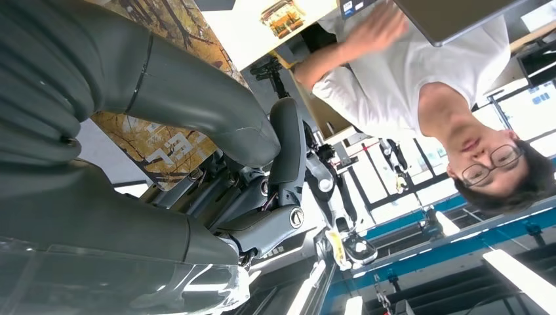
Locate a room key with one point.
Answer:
[157,141]

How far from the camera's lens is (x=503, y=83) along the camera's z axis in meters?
2.55

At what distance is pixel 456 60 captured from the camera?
0.74 metres

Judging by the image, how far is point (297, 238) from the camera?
7452 mm

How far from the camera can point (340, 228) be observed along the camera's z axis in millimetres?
1840

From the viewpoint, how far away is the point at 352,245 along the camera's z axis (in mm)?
2021

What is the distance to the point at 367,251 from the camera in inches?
78.18

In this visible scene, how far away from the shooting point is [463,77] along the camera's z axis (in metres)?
0.74
